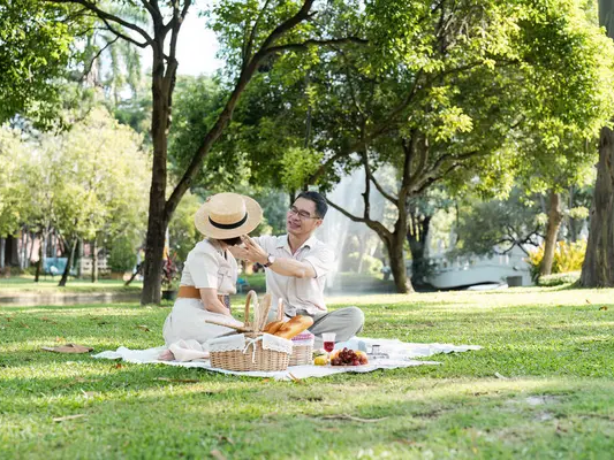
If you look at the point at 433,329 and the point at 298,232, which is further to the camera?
the point at 433,329

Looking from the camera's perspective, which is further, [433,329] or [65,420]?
[433,329]

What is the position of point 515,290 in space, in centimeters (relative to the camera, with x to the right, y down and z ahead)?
(519, 151, 2083)

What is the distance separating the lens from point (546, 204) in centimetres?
4006

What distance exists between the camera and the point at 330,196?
36989 mm

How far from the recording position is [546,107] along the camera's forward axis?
17.7m

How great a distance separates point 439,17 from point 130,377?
13.8 metres

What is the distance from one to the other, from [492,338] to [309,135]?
11838 mm

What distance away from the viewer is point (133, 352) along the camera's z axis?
720cm

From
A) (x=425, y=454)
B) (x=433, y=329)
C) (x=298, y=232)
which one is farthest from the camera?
(x=433, y=329)

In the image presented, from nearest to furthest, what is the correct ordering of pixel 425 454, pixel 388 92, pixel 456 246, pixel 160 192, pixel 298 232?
pixel 425 454
pixel 298 232
pixel 160 192
pixel 388 92
pixel 456 246

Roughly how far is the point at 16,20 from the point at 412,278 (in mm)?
29638

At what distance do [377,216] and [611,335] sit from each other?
1427 inches

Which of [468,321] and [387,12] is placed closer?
[468,321]

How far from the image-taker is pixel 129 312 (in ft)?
44.6

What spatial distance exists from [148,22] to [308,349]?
107 ft

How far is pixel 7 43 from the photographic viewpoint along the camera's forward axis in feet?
45.0

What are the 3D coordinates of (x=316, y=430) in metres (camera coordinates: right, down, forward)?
(0.04, 0.94, 3.93)

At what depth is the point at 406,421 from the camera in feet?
13.3

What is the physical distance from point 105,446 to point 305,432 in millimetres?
891

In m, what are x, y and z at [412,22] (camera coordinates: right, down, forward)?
(1.74, -3.41, 13.76)

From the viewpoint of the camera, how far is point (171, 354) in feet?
22.3

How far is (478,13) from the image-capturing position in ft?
55.7
